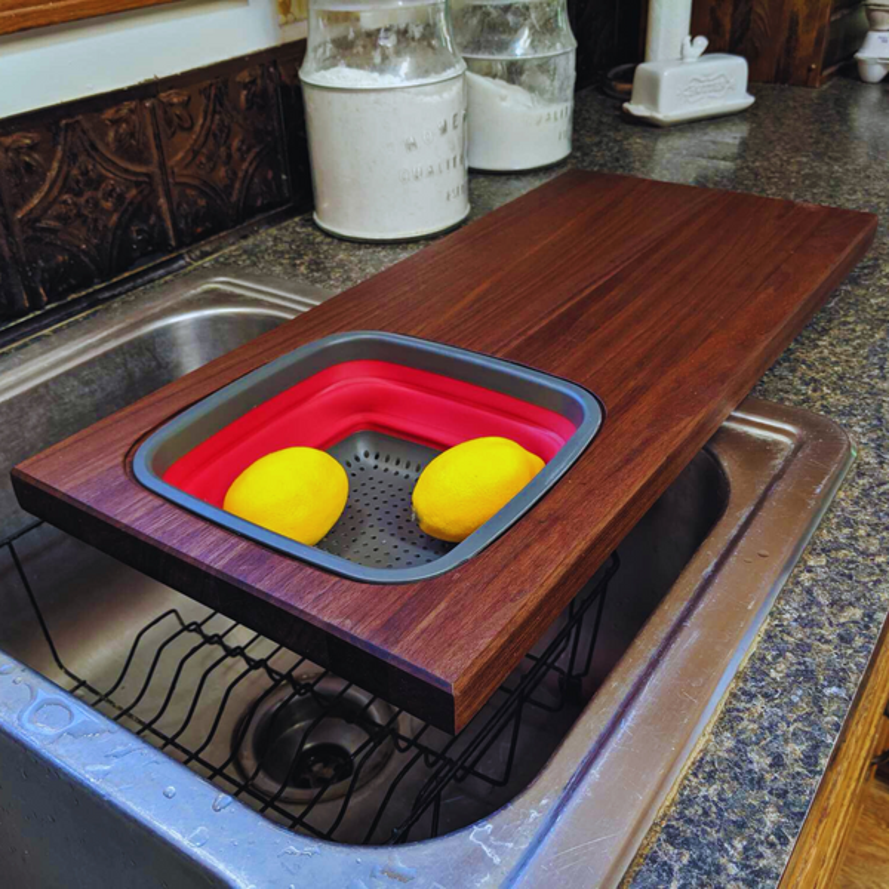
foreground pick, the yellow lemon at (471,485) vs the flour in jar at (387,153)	yellow lemon
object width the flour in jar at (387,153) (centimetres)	15
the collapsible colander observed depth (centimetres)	91
